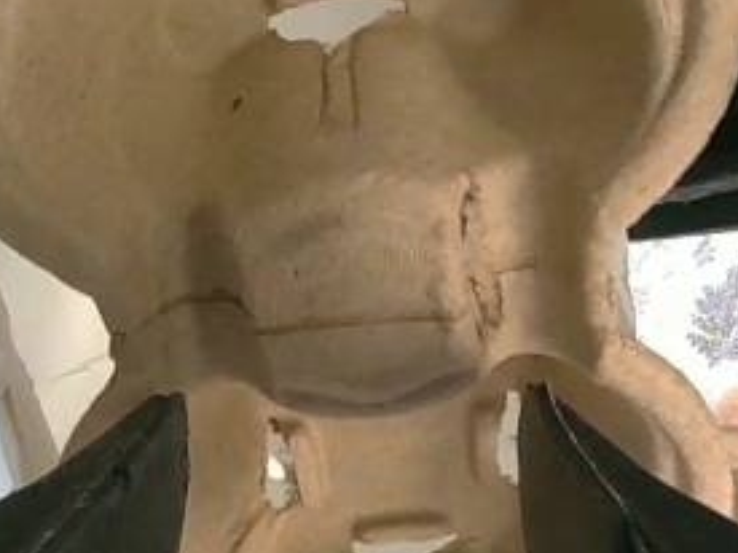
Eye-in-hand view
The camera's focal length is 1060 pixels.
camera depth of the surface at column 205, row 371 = 14.7 cm
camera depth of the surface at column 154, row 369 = 14.8 cm
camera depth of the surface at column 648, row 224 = 19.9 cm
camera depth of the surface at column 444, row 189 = 14.1 cm
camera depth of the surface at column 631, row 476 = 11.0 cm
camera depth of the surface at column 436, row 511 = 20.2 cm
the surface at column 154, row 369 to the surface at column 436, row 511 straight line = 7.6 cm
